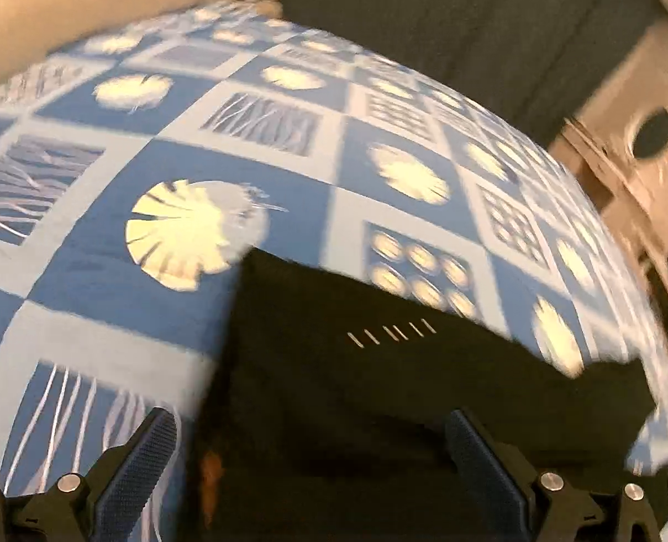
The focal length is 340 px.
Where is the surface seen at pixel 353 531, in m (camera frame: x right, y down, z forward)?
(0.014, 0.149, 0.154)

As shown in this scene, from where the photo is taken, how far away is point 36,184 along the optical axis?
9.79 inches

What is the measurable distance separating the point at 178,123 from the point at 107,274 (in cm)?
27.3

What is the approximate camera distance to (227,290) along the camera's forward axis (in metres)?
0.26

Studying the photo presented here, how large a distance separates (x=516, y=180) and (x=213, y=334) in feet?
2.85

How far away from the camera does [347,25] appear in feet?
6.89

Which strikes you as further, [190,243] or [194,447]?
[190,243]

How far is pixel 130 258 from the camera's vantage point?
244 millimetres

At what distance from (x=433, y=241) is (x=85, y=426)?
1.351 feet

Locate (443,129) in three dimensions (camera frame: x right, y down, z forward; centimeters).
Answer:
(29.3, -38.2, 81.7)

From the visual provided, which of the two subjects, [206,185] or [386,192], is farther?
[386,192]

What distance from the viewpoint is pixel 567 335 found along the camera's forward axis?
0.42 metres

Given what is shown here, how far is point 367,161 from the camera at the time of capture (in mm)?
503

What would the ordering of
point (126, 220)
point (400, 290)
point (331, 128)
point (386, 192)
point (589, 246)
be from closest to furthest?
point (126, 220) → point (400, 290) → point (386, 192) → point (331, 128) → point (589, 246)

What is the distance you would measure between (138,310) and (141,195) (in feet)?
0.44

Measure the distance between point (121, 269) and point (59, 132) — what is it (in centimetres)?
27.8

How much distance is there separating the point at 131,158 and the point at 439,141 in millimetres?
640

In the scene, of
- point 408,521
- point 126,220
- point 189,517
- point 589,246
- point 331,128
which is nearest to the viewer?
point 189,517

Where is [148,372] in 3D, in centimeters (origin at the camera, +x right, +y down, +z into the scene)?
(-12.0, 6.4, 19.0)

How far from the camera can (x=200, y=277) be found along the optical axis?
257mm

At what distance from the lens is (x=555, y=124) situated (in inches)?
89.73

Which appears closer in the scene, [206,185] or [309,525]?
[309,525]

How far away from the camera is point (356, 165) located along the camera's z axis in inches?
18.93
